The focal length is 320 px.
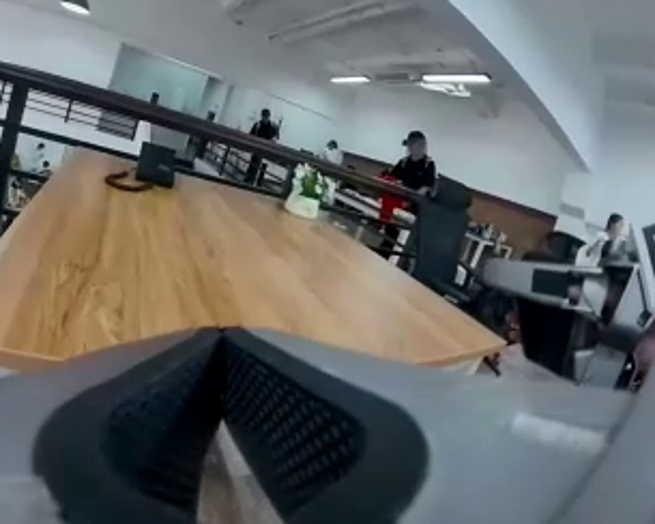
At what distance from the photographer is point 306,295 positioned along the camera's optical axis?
0.626m

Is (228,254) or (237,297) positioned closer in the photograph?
(237,297)

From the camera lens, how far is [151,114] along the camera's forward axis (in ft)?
3.285

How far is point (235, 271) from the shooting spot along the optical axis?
581 millimetres

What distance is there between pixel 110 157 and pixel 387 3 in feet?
14.817

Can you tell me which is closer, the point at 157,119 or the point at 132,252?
the point at 132,252

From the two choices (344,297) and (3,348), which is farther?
(344,297)

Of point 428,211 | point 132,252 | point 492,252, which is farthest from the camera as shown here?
point 492,252

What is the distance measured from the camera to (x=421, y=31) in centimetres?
427.5

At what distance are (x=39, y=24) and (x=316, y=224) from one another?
6.857 meters

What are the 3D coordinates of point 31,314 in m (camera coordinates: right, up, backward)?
(-0.288, -0.077, -0.250)

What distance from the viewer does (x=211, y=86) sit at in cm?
601.3

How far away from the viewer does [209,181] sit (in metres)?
1.213

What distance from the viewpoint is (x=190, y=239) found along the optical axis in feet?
2.019

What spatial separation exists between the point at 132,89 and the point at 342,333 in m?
6.949

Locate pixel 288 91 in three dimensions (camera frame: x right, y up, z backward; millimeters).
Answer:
(-680, 3735, -6571)

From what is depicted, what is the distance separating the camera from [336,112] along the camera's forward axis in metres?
7.050

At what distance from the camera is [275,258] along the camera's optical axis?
0.732 m

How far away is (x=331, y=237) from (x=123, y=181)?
697 mm

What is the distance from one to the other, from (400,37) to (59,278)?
584.3 cm

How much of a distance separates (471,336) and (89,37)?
281.32 inches

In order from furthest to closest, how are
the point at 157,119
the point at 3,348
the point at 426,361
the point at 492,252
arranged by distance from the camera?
the point at 492,252 → the point at 157,119 → the point at 426,361 → the point at 3,348

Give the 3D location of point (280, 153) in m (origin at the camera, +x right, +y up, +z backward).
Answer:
(-0.196, 0.480, -1.406)
